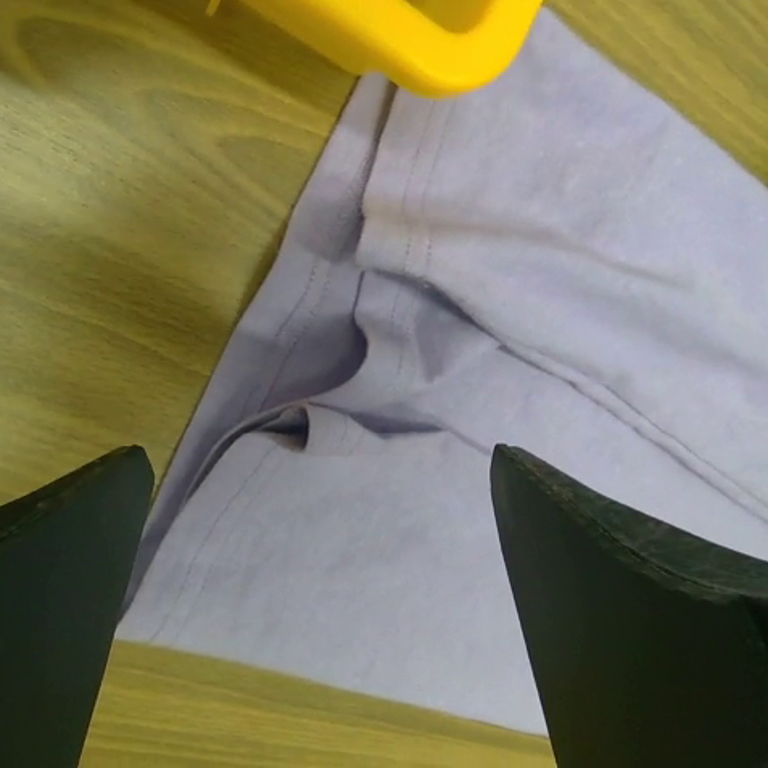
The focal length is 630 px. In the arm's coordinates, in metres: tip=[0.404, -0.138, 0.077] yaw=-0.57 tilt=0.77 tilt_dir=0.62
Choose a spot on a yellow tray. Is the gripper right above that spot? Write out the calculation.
Yellow tray: at (441, 44)
Going straight down, the gripper lands at: (265, 411)
Gap right in the picture ≈ 0.026 m
Gap up in the picture ≈ 0.091 m
Picture right, in the arm's axes = (cos(yaw), sin(yaw)) = (cos(-0.57), sin(-0.57)) = (0.842, -0.540)
Picture up, in the arm's axes = (-sin(yaw), cos(yaw)) = (0.540, 0.842)
Move = gap right · picture right + gap up · picture up = 0.026 · (0.842, -0.540) + 0.091 · (0.540, 0.842) = (0.071, 0.063) m
Target = tip + move = (0.404, -0.138) + (0.071, 0.063) = (0.475, -0.075) m
Length of the move = √(0.071² + 0.063²) = 0.095 m
Lined up (within 0.02 m)? 0.095 ≥ 0.02, so no
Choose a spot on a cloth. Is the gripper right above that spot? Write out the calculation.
Cloth: at (527, 261)
Going straight down, the gripper lands at: (265, 411)
Gap right in the picture ≈ 0.080 m
Gap up in the picture ≈ 0.046 m
Picture right, in the arm's axes = (cos(yaw), sin(yaw)) = (cos(-0.57), sin(-0.57)) = (0.842, -0.540)
Picture up, in the arm's axes = (-sin(yaw), cos(yaw)) = (0.540, 0.842)
Move = gap right · picture right + gap up · picture up = 0.080 · (0.842, -0.540) + 0.046 · (0.540, 0.842) = (0.092, -0.004) m
Target = tip + move = (0.404, -0.138) + (0.092, -0.004) = (0.496, -0.142) m
Length of the move = √(0.092² + (-0.004)²) = 0.092 m
Lined up (within 0.02 m)? 0.092 ≥ 0.02, so no
